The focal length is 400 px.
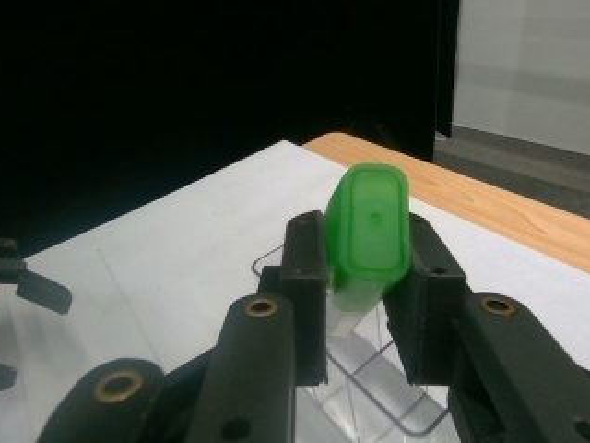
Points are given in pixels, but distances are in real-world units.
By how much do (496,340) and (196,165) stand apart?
909mm

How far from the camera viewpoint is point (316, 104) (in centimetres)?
106.8

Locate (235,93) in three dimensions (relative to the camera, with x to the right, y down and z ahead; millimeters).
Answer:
(-134, -290, 915)

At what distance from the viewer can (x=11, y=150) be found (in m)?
0.700

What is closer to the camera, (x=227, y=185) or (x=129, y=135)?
(x=227, y=185)

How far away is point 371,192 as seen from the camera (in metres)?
0.087

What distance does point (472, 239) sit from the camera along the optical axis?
36.9 centimetres

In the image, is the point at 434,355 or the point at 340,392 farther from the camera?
the point at 340,392

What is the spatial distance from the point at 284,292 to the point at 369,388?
0.717ft

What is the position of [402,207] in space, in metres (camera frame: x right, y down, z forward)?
(0.023, -0.003, 0.085)

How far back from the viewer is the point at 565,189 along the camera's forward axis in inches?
59.67

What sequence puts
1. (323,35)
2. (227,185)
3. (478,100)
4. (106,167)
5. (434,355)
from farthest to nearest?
1. (478,100)
2. (323,35)
3. (106,167)
4. (227,185)
5. (434,355)

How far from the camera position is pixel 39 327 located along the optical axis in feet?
1.242

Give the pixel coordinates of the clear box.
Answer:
[371,388]

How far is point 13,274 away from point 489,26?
1801 mm

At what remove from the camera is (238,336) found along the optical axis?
0.211 feet

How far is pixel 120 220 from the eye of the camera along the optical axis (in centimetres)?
50.7

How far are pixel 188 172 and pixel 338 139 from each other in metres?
0.416
